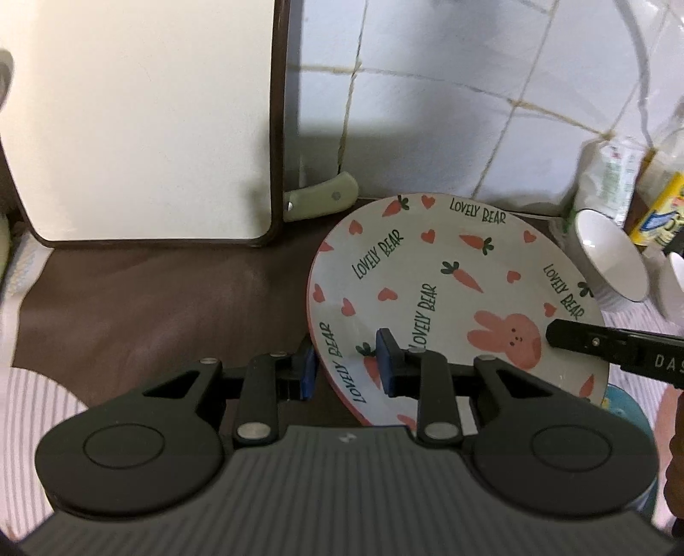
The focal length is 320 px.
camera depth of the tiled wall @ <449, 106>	24.3 centimetres
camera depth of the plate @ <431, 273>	20.2 centimetres
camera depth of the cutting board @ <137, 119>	17.1 centimetres
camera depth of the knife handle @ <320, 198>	27.5 centimetres
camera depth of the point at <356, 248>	18.9 centimetres
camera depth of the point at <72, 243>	24.2 centimetres
